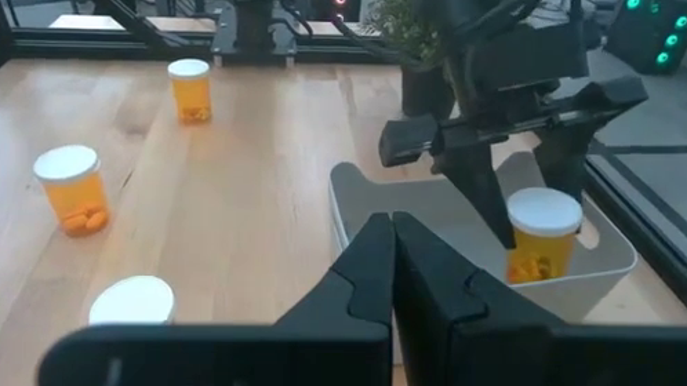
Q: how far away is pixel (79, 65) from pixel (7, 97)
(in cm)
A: 11 centimeters
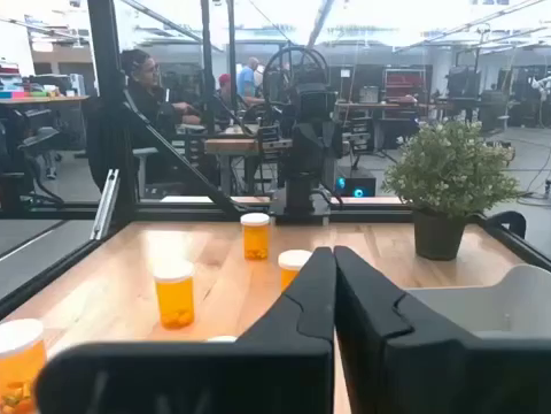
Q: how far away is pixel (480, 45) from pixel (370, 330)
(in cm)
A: 512 centimeters
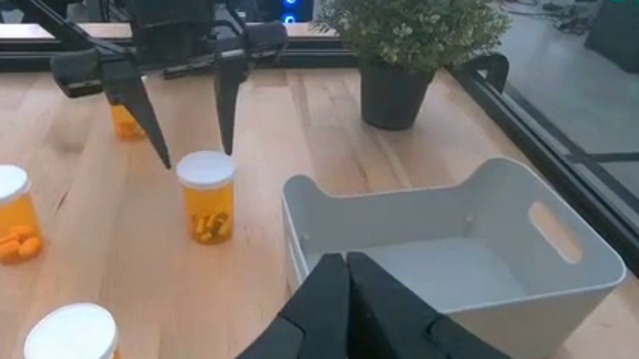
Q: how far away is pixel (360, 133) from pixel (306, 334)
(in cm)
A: 51 centimeters
